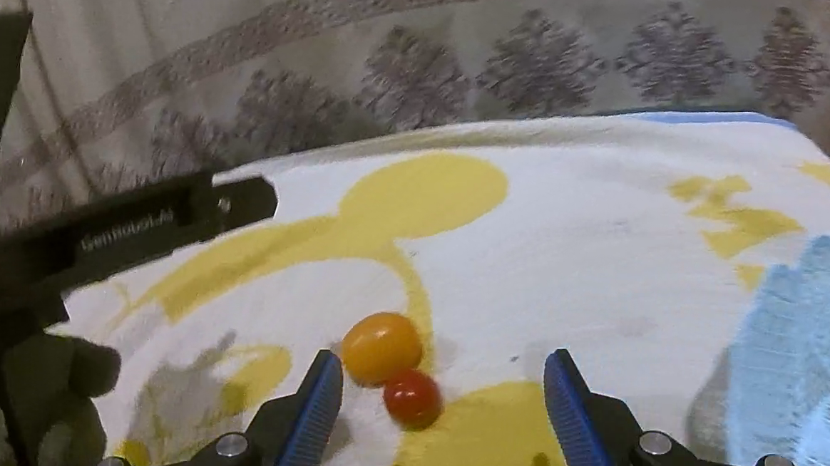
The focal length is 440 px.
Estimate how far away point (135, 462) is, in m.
0.204
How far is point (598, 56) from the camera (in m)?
0.427
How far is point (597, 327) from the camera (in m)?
0.222
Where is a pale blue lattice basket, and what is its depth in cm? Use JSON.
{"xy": [783, 405], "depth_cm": 13.6}
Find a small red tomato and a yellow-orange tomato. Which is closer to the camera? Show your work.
Small red tomato: pixel (410, 392), depth ≈ 19.8 cm
Yellow-orange tomato: pixel (382, 347), depth ≈ 22.0 cm
Compare the depths: 19.8 < 22.0
Answer: small red tomato
